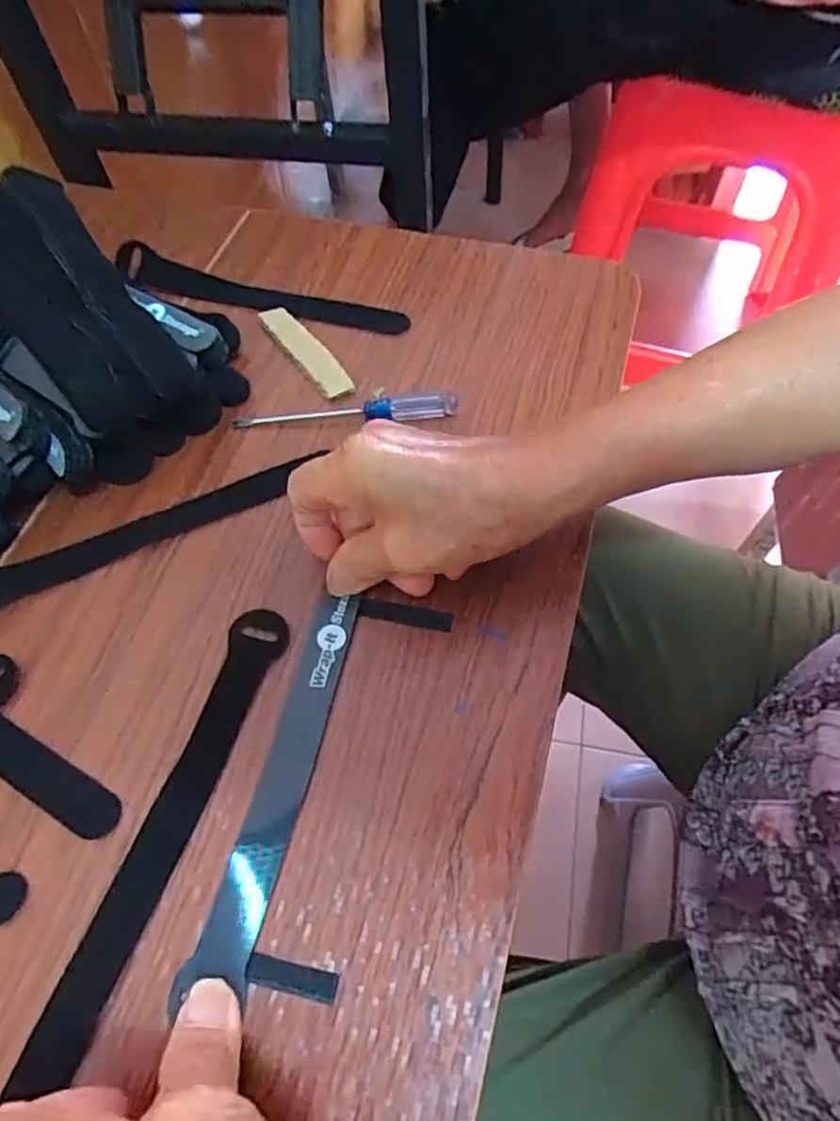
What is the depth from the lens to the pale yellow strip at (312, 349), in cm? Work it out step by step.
Opposite edges: (270, 310), (346, 396)
True size across the view: about 6.9 cm
Apparent size = sqrt((346 - 270)^2 + (396 - 310)^2) = 115 px
Focal length: about 640 px
Depth = focal length * true size / apparent size = 640 * 6.9 / 115 = 38.4 cm
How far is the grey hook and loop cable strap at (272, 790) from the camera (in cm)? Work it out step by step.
Opposite edges: (333, 598), (171, 1020)
True size across the view: about 19.0 cm
Apparent size = sqrt((333 - 171)^2 + (1020 - 598)^2) = 452 px
Depth = focal length * true size / apparent size = 640 * 19.0 / 452 = 26.9 cm
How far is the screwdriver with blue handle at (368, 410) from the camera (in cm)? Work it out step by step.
Opposite edges: (234, 421), (457, 405)
True size across the view: about 12.5 cm
Apparent size = sqrt((457 - 234)^2 + (421 - 405)^2) = 224 px
Depth = focal length * true size / apparent size = 640 * 12.5 / 224 = 35.7 cm
